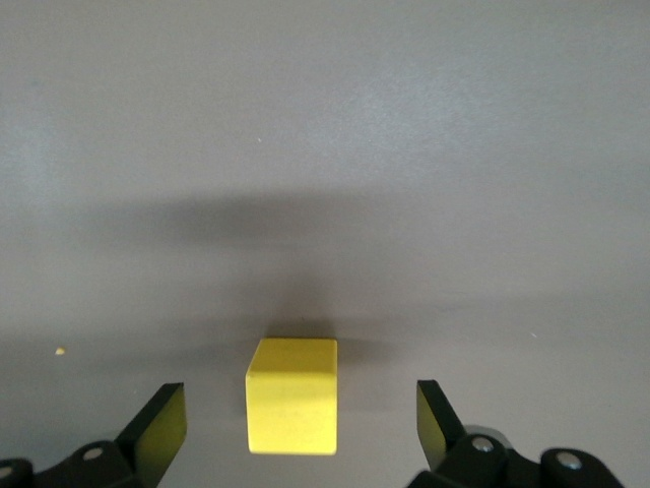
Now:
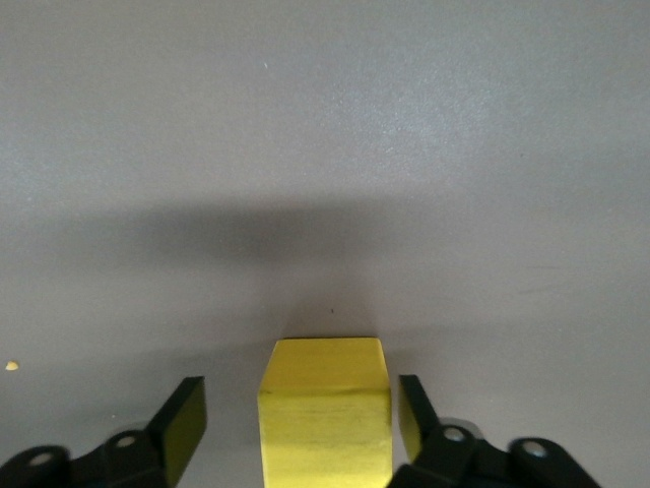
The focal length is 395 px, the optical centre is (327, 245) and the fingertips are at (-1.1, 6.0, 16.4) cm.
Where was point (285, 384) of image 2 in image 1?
[267, 371]
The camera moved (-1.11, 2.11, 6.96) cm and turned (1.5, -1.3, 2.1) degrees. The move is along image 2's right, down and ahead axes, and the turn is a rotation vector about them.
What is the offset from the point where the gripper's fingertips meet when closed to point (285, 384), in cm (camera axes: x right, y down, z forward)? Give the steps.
Match in image 1: (267, 371)
Lens distortion: small
With the camera's turn undone = (267, 371) rotated by (-1.5, 1.3, -2.1) degrees = (281, 384)
Disparity in x = 281 - 285 = -4 px, too small to triangulate
Depth ≈ 14.4 cm
Right of the camera = (x - centre x) · depth / focal length = (285 - 327) · 14.4 / 395 = -1.5 cm
Down from the camera = (y - centre y) · depth / focal length = (384 - 245) · 14.4 / 395 = 5.1 cm
Offset = (right, down, depth) - fingertips = (-1.5, 5.1, 14.4) - (-1.1, 6.0, 16.4) = (-0.4, -0.9, -2.0) cm
Would closing now pinch that exact spot? maybe
